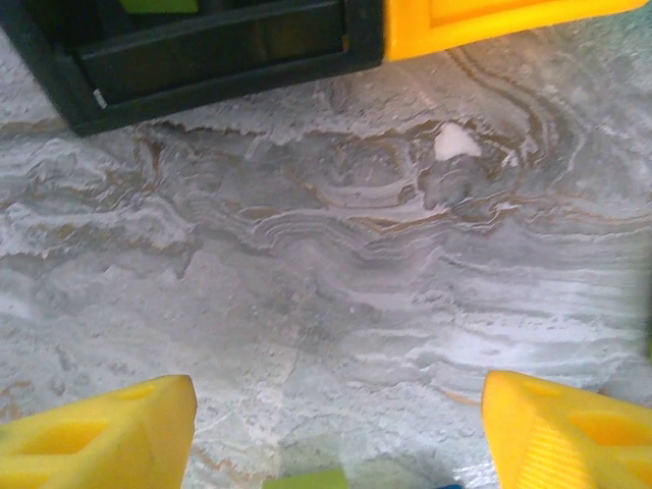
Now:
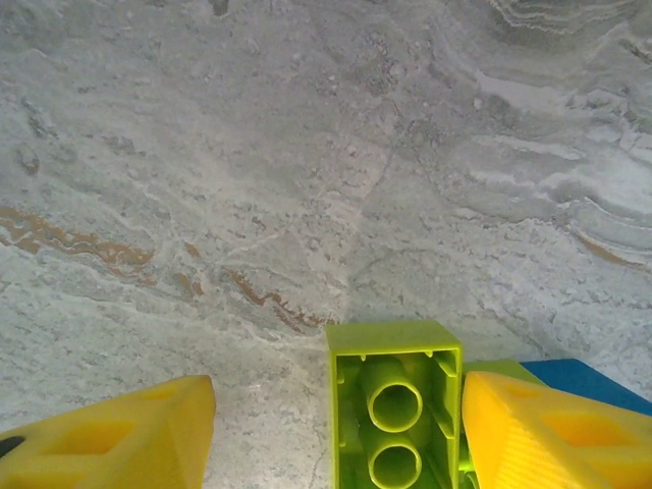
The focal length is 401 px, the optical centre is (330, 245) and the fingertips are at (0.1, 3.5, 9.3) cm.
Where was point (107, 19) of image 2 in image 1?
[111, 291]
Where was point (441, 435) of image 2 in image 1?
out of view
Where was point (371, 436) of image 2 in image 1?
out of view
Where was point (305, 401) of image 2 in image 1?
out of view
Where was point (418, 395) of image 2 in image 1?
out of view
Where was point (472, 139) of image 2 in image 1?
[352, 333]
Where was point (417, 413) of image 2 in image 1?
out of view
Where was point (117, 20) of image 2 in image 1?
[117, 291]
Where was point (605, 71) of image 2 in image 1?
[434, 277]
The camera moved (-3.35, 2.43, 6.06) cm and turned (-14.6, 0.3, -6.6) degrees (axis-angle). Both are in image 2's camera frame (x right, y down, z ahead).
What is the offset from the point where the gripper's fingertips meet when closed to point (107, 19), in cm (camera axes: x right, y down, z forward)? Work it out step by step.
In image 1: (111, 291)
Lens distortion: small
With the camera's turn undone = (111, 291) rotated by (14.6, -0.3, 6.6) degrees = (108, 162)
Parallax in y = 162 - 19 = 143 px
Pixels from centre = 162 - 245 = -83 px
Depth = (focal length * move down - pixels from centre * move ahead) / parallax = (401 * 2.43 - (-83) * 6.06) / 143 = (974.43 - (-502.98)) / 143 = 1477.41 / 143 = 10.3 cm
Right of the camera = (x - centre x) * depth / focal length = (107 - 330) * 10.3 / 401 = -5.7 cm
Down from the camera = (y - centre y) * depth / focal length = (19 - 245) * 10.3 / 401 = -5.8 cm
Offset = (right, down, depth) - fingertips = (-5.7, -5.8, 10.3) - (0.1, 3.5, 9.3) = (-5.8, -9.3, 1.0) cm
If I closed now, would that point be between the fingertips? no
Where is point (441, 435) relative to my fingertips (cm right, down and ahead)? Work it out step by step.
In image 1: out of view, so can't triangulate
Estimated depth ~ 10.4 cm
Right of the camera = (x - centre x) * depth / focal length = (441 - 330) * 10.4 / 401 = 2.9 cm
Down from the camera = (y - centre y) * depth / focal length = (435 - 245) * 10.4 / 401 = 4.9 cm
Offset = (right, down, depth) - fingertips = (2.9, 4.9, 10.4) - (0.1, 3.5, 9.3) = (2.8, 1.4, 1.1) cm
If I closed now, would that point be between the fingertips? no
